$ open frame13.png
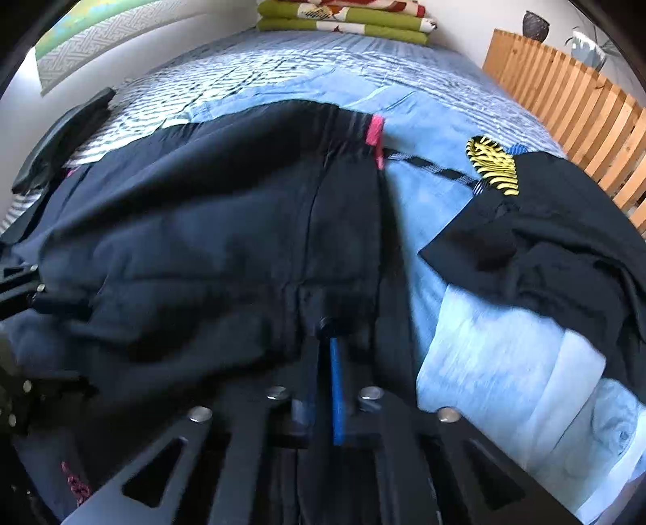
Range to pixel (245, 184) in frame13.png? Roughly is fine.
About 16 centimeters
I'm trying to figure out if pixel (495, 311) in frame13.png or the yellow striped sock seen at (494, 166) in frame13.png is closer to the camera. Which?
Pixel (495, 311) in frame13.png
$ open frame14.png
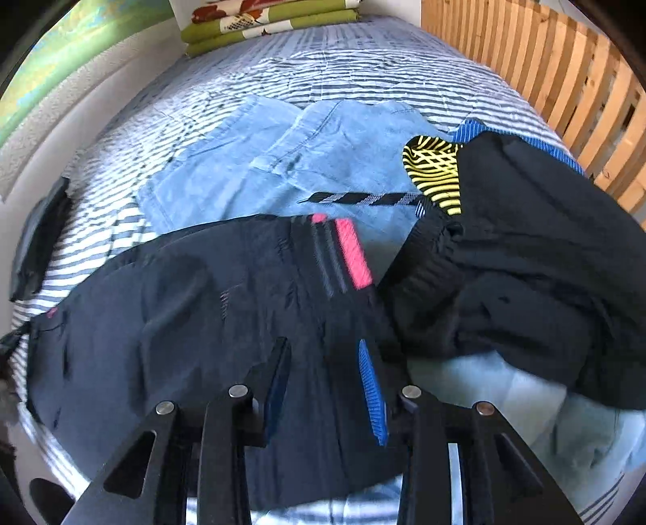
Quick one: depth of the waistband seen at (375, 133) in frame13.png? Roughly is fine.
About 18 centimeters
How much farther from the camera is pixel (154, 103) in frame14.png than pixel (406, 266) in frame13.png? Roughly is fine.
33 centimeters
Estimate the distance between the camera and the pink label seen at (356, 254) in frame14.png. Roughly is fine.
About 15 centimeters
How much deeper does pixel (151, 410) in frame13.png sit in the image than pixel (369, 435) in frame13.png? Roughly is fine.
About 4 centimeters
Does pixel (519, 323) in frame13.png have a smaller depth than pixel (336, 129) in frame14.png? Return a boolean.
True
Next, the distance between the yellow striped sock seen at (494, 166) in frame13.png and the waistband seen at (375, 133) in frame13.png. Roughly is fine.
About 11 centimeters
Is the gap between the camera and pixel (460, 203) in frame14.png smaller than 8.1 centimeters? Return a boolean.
False
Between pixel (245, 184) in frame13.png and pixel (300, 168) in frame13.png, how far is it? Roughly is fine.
About 4 centimeters
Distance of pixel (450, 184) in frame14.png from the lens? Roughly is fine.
About 16 centimeters
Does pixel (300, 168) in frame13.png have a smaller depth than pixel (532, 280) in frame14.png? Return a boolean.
False
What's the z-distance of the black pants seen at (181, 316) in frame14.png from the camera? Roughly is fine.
About 16 centimeters
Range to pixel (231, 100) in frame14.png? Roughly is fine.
About 33 centimeters
